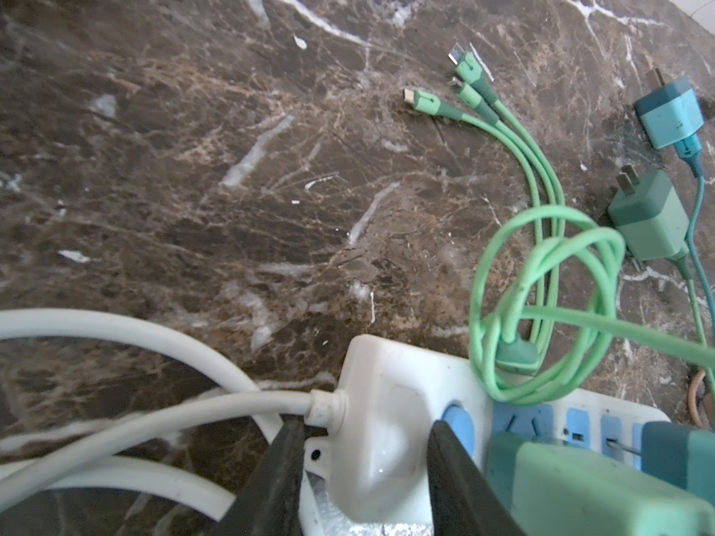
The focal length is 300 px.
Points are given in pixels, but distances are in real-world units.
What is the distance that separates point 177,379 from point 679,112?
0.39m

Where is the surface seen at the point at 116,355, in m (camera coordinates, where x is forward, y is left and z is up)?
(0.096, 0.075, -0.026)

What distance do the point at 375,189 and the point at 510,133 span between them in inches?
3.98

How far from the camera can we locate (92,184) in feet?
0.33

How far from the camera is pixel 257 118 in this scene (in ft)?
0.41

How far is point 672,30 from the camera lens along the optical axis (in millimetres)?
330

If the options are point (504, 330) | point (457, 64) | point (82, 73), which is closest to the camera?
point (504, 330)

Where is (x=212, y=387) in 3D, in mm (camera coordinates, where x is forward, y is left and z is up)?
(103, 49, -38)

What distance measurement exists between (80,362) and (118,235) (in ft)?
0.12

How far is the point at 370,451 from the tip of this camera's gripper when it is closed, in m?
0.005

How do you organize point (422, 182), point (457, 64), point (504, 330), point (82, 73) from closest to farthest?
point (504, 330) < point (82, 73) < point (422, 182) < point (457, 64)

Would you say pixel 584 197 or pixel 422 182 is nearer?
pixel 422 182

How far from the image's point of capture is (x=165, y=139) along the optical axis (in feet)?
0.37

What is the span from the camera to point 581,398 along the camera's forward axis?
132 mm

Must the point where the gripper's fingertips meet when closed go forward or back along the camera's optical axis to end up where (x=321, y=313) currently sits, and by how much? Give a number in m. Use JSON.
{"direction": "forward", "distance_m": 0.029}

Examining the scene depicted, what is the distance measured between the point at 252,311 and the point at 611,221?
255mm

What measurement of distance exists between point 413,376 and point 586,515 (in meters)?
0.05

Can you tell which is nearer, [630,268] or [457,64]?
[457,64]

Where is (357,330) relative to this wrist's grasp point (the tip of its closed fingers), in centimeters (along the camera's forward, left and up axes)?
(3.4, 0.2, 2.6)

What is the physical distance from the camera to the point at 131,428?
0.275 ft

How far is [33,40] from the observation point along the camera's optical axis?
3.99 inches

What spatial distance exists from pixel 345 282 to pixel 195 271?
56mm

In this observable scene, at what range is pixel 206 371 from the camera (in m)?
0.10

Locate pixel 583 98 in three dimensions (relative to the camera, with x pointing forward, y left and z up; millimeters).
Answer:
(230, -177, 124)

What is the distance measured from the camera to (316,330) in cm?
12.1

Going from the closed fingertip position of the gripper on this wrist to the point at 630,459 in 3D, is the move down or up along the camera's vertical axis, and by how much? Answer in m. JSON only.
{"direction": "down", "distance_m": 0.033}

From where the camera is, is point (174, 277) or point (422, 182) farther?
point (422, 182)
